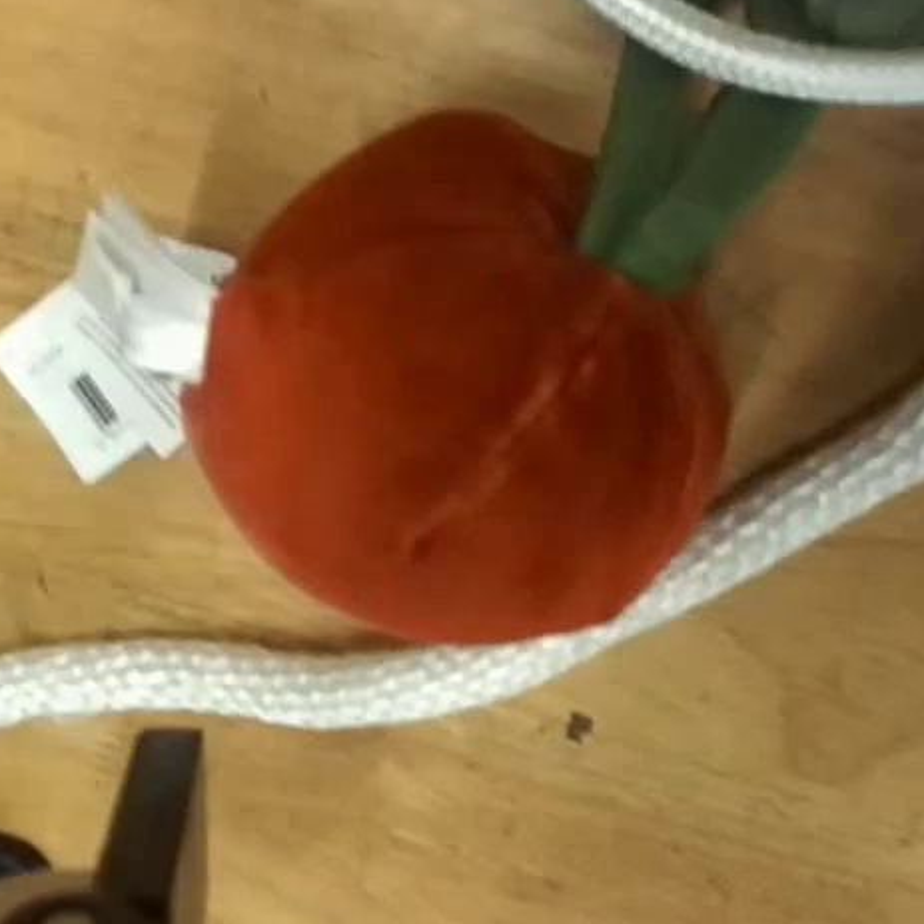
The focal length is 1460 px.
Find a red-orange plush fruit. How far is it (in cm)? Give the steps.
Pixel: (456, 406)
Edge pixels: (297, 197), (619, 609)
Span in pixels = sqrt((619 - 297)**2 + (609 - 197)**2) = 523 px
Physical span ~ 7.5 cm
Depth = focal length * physical span / span in pixels = 1460 * 7.5 / 523 = 20.9 cm
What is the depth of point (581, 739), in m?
0.283
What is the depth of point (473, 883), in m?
0.302
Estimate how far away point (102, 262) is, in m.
0.260
